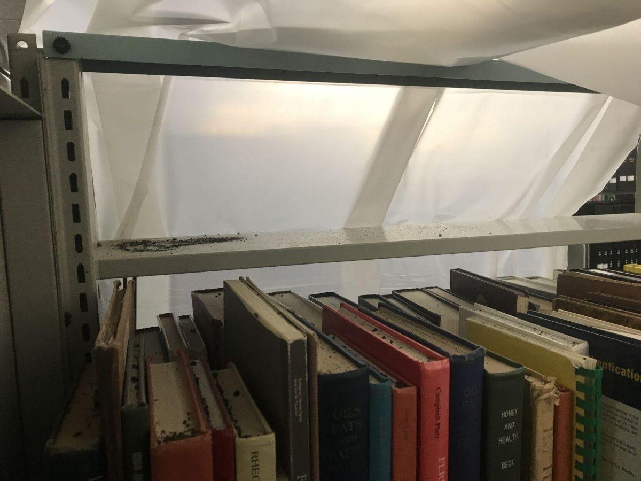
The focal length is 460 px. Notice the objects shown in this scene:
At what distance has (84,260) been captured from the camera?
0.58m

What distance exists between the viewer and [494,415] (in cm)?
59

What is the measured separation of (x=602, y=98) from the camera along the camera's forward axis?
1.17m

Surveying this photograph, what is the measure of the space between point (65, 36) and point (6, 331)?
35 cm

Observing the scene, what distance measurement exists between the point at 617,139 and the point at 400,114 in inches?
24.9

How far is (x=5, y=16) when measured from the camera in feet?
2.99

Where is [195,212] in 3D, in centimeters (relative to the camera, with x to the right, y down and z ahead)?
(-28, -6, 102)

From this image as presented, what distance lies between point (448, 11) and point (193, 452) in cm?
54

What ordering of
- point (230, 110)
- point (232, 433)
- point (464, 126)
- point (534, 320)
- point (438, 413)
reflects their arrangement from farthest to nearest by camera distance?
1. point (464, 126)
2. point (230, 110)
3. point (534, 320)
4. point (438, 413)
5. point (232, 433)

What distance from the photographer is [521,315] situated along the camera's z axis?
0.77 meters

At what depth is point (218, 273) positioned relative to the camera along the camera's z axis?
3.72 feet

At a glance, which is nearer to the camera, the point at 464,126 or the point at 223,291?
the point at 223,291

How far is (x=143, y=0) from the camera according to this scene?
1.86 feet

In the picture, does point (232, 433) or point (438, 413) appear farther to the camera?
point (438, 413)

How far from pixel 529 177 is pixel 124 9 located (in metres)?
1.08

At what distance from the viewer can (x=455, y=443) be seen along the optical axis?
586 mm

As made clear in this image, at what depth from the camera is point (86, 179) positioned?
22.7 inches

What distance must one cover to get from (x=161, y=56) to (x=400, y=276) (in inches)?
35.5

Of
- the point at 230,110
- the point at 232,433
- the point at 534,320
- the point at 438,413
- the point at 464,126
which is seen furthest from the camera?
the point at 464,126

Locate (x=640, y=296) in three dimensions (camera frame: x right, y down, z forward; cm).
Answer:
(55, 10, 79)

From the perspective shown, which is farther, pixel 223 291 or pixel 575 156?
pixel 575 156

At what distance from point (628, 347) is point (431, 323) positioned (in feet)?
0.88

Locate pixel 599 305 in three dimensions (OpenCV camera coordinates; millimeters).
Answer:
(486, 113, 801)
